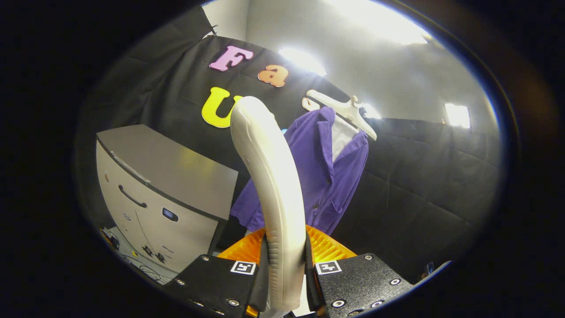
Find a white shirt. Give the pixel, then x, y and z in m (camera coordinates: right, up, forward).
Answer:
(342, 134), at (0.212, 0.130, 0.513)

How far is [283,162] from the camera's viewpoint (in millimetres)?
105

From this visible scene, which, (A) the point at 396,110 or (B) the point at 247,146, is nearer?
(B) the point at 247,146

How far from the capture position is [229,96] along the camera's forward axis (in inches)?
33.78

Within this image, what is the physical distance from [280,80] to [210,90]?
528 millimetres

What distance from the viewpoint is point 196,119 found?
2.658 ft

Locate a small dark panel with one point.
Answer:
(170, 214)

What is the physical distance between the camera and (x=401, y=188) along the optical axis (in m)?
0.636

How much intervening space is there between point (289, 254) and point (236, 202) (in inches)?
16.67

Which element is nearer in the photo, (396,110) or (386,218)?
(386,218)

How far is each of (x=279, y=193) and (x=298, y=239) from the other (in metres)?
0.044

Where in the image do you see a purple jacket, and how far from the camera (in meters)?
[326, 172], 0.493 meters

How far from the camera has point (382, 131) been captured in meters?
0.936

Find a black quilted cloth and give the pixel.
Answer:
(423, 176)

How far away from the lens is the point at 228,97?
0.857 metres

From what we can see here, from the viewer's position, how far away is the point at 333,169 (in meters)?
0.491

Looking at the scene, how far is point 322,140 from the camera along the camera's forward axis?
463 mm

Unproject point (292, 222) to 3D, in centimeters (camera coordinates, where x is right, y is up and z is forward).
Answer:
(0.5, -4.9, 10.0)

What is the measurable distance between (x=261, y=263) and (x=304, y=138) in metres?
0.413

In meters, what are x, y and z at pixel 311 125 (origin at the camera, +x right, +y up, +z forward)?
(0.082, 0.148, 0.457)

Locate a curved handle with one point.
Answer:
(129, 197)

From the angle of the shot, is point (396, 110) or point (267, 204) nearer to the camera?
point (267, 204)

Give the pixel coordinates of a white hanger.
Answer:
(348,112)
